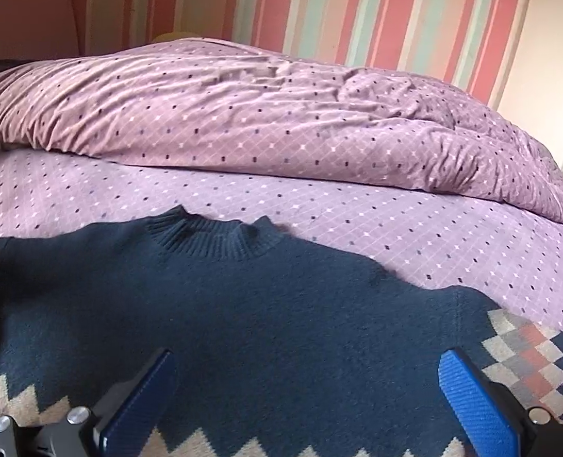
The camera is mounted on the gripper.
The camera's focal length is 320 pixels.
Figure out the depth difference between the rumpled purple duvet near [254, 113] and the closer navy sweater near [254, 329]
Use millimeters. 245 mm
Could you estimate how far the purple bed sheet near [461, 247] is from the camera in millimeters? 453 mm
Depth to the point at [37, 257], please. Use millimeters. 326 mm
